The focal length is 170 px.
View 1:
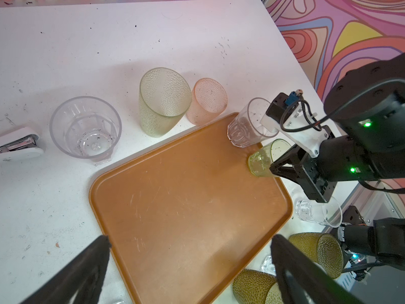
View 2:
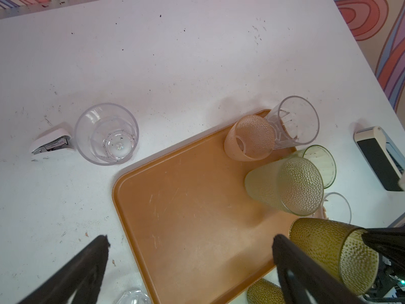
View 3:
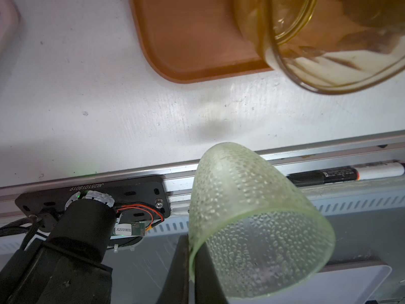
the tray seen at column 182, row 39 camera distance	5.6 inches.
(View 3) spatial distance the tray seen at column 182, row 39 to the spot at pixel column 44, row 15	4.3 inches.
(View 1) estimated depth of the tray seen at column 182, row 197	13.0 inches.
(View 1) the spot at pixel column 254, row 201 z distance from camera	15.7 inches.
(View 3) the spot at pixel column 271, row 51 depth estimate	2.9 inches.
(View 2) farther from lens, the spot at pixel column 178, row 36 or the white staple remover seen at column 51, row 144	The spot at pixel column 178, row 36.
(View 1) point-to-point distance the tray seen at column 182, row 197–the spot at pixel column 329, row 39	27.0 inches.
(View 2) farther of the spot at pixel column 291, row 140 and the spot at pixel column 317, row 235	The spot at pixel column 291, row 140.
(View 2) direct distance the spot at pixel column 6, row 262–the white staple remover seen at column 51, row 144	7.0 inches.
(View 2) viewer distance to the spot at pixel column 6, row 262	9.5 inches.
